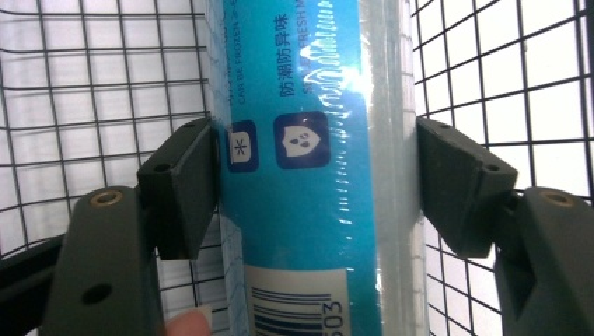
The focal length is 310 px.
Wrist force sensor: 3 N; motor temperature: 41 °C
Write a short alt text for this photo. A black gripper holds a wrapped package with a blue printed label above a black wire grid.
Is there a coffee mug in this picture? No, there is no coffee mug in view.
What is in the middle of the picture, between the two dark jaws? It is a long, rounded package in shiny clear wrap with a printed label.
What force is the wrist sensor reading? 3 N
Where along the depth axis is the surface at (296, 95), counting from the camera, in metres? 0.070 m.
